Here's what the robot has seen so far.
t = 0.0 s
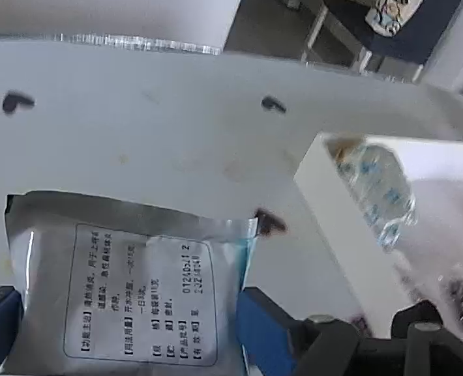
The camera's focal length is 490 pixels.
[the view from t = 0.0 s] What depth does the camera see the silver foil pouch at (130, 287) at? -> 15 centimetres
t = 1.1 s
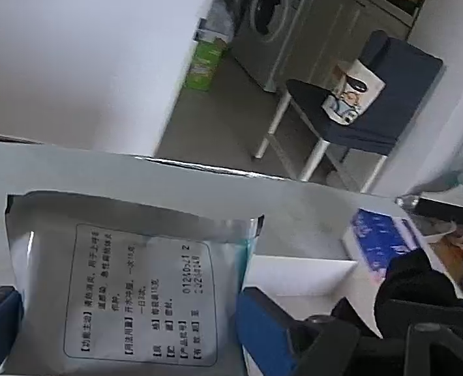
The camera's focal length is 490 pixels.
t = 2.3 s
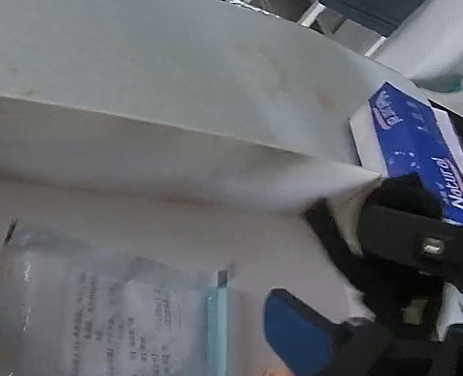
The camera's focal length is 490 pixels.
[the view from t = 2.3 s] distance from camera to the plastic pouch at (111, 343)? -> 19 centimetres
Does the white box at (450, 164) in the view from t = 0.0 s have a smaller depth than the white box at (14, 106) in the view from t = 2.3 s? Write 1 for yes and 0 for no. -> 0
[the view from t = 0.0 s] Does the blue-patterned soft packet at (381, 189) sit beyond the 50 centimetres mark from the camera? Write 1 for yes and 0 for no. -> 0
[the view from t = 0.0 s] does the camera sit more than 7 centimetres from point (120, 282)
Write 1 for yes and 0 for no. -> 1
